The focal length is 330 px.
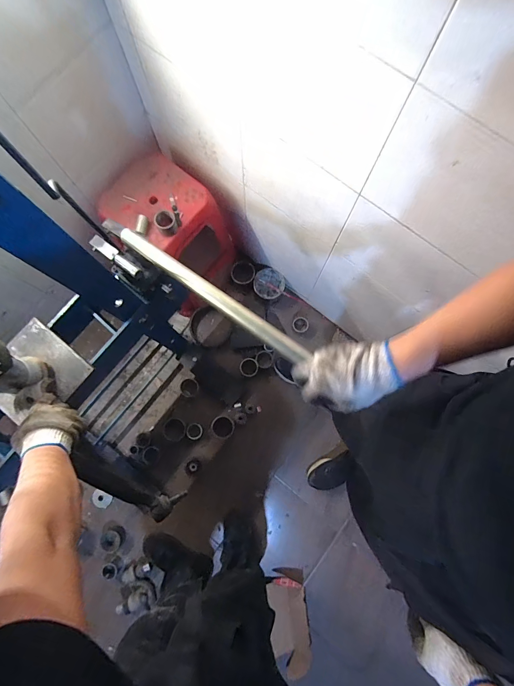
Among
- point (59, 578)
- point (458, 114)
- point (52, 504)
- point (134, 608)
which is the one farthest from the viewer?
point (134, 608)

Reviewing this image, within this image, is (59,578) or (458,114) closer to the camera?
(59,578)

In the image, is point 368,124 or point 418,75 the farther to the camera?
point 368,124

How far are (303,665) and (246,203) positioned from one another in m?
1.53

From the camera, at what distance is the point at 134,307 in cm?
74.1

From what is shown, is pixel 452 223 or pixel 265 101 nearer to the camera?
pixel 452 223

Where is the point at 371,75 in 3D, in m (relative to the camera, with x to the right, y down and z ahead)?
(0.165, -0.386, 0.473)

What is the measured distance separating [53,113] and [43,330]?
0.53 meters

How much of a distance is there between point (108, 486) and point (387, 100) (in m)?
0.79

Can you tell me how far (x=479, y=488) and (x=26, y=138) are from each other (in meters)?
1.10

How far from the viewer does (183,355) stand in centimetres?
125.8

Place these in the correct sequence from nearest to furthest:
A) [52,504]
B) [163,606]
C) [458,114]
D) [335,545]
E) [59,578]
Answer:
[59,578]
[52,504]
[458,114]
[163,606]
[335,545]

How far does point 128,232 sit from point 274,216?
45.2 cm

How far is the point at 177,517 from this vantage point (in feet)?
3.98

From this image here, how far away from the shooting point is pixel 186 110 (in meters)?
0.83

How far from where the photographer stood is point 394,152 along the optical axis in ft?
1.79

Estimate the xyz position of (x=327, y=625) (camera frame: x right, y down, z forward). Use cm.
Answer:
(25.2, 100.2, 116.1)

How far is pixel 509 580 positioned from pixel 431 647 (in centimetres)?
28.1

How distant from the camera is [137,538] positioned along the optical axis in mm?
1181

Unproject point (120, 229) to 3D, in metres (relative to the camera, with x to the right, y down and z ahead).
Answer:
(-0.285, -0.238, 0.684)

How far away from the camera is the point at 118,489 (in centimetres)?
62.5

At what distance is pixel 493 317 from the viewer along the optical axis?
38.5 cm

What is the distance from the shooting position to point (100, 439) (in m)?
1.21
